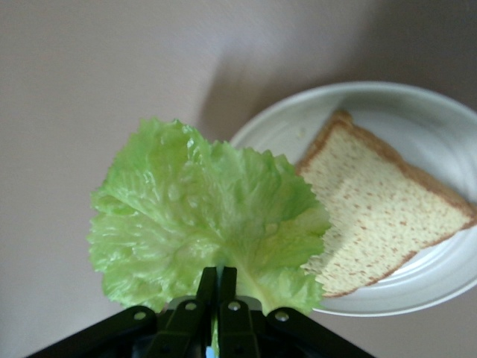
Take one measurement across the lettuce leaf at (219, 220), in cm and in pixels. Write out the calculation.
Physical size: about 12.3 cm
Endpoints: (93, 207), (324, 231)
Size in the image = sqrt((324 - 93)^2 + (231 - 207)^2) = 232 px
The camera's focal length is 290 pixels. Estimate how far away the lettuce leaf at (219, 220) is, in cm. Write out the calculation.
Distance = focal length * physical size / size in the image = 290 * 12.3 / 232 = 15.4 cm
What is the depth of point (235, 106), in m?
0.21
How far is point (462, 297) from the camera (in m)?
0.25
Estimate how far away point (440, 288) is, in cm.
21.9
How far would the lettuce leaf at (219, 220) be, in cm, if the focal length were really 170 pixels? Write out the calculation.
Distance = focal length * physical size / size in the image = 170 * 12.3 / 232 = 9.0 cm
